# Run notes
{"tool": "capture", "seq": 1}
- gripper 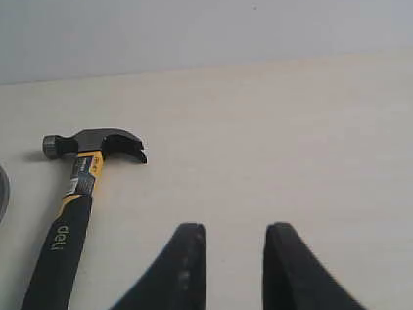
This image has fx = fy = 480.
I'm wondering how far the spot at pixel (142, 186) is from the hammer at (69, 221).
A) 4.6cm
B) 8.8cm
B) 8.8cm
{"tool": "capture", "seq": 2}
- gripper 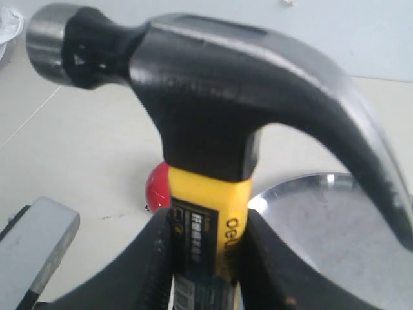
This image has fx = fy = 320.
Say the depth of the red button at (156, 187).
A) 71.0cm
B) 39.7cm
B) 39.7cm
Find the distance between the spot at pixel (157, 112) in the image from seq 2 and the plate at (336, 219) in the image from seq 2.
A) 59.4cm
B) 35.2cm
B) 35.2cm
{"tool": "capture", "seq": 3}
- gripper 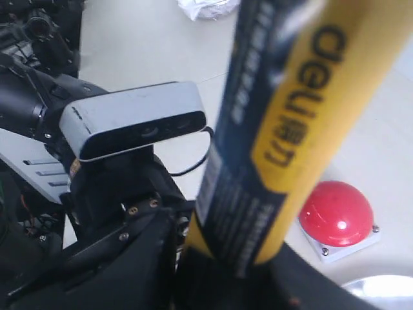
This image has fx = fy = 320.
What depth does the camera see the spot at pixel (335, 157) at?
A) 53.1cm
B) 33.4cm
A) 53.1cm
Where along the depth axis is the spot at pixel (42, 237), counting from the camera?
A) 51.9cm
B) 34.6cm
A) 51.9cm
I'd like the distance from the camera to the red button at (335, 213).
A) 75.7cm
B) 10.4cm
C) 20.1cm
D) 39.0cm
D) 39.0cm
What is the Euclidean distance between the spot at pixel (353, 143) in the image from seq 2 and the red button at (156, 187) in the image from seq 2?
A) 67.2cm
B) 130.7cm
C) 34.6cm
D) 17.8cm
C) 34.6cm
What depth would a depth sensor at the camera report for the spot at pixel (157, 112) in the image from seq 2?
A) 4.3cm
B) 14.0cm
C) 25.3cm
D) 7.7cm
D) 7.7cm
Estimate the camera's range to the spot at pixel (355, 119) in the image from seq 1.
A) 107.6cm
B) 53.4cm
B) 53.4cm
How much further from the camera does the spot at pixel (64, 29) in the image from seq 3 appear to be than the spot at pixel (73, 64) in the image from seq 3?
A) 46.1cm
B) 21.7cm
B) 21.7cm
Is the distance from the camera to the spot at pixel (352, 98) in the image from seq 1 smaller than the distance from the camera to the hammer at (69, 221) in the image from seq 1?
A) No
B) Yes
A) No
